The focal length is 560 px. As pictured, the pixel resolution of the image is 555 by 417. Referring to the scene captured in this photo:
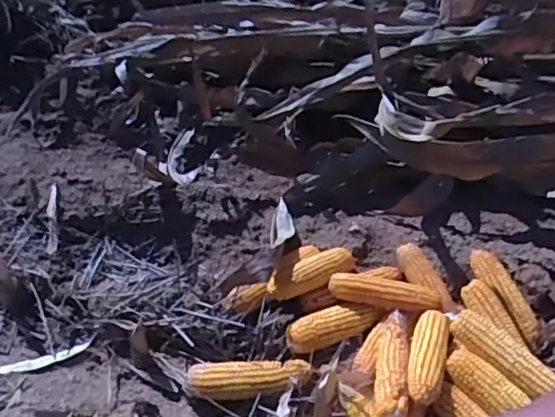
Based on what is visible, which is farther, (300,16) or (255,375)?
(300,16)

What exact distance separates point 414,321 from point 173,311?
0.387 meters

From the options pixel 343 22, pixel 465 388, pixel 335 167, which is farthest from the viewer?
pixel 343 22

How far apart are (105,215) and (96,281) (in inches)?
5.34

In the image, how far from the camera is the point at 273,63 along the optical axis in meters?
1.306

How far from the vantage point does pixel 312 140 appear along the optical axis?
127.5cm

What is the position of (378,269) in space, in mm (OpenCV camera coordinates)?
(170, 102, 953)

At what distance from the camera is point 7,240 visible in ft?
3.640

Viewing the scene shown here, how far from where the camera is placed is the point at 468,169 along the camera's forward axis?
3.332 feet

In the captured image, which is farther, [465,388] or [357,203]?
[357,203]

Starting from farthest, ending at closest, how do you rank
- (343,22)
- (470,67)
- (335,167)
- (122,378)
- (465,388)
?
(343,22) → (335,167) → (470,67) → (122,378) → (465,388)

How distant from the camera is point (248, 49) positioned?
1.289 metres

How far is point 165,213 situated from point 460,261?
54.9 cm

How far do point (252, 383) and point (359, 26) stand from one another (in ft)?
2.847

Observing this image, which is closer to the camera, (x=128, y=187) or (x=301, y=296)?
(x=301, y=296)

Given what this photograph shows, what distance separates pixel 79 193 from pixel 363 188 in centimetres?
57.6

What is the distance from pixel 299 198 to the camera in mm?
1144

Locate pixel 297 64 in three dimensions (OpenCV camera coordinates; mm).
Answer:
(49, -340, 1342)

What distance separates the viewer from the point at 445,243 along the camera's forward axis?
97.1 cm

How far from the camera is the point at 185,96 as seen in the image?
4.331ft

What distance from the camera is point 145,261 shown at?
1.078 meters

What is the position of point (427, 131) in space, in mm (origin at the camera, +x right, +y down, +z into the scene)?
(227, -117, 855)

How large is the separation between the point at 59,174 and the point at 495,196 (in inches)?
35.69
